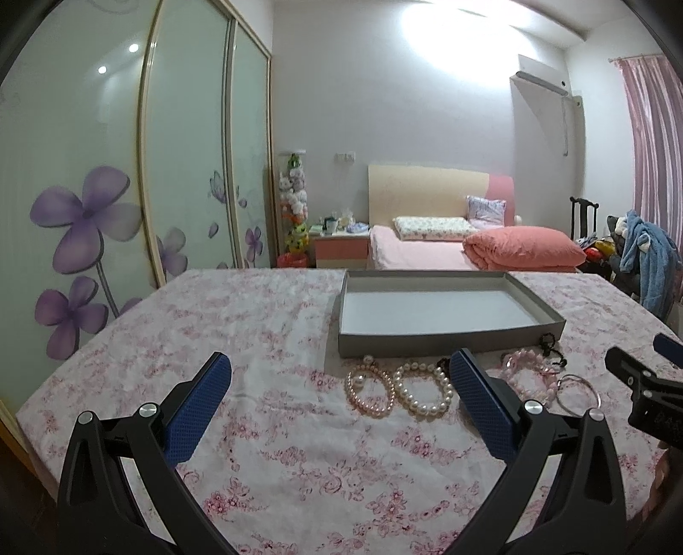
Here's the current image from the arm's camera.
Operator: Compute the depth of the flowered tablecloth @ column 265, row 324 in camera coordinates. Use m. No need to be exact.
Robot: 0.37
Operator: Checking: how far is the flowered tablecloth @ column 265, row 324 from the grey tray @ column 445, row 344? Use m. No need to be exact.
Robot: 0.25
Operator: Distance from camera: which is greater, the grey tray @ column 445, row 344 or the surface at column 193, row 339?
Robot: surface at column 193, row 339
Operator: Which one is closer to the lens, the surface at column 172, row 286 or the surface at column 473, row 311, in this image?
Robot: surface at column 473, row 311
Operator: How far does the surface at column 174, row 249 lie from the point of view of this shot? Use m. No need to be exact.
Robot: 1.02
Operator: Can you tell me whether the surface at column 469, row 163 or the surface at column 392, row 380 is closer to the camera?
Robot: surface at column 392, row 380
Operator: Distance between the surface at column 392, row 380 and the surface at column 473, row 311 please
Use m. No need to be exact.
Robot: 0.21
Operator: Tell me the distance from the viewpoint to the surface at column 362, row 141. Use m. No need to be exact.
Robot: 2.16
